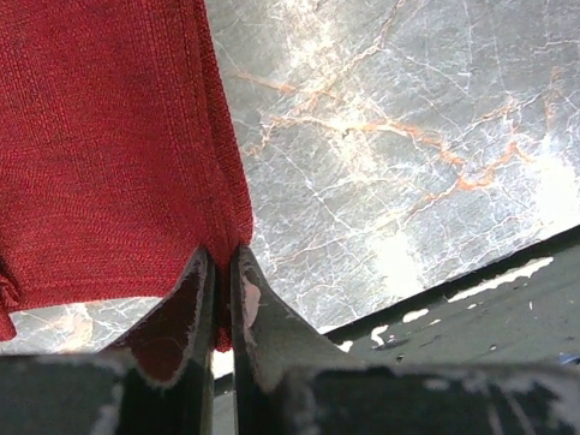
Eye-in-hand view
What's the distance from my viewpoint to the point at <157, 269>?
Close to 18.3 centimeters.
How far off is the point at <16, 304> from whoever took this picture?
Maybe 17.9 centimeters.
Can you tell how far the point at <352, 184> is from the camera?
About 19.6 centimeters from the camera.
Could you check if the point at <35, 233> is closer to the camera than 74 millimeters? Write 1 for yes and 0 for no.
0
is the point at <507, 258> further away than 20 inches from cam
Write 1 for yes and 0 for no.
0
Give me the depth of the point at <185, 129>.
15.4 centimeters from the camera.
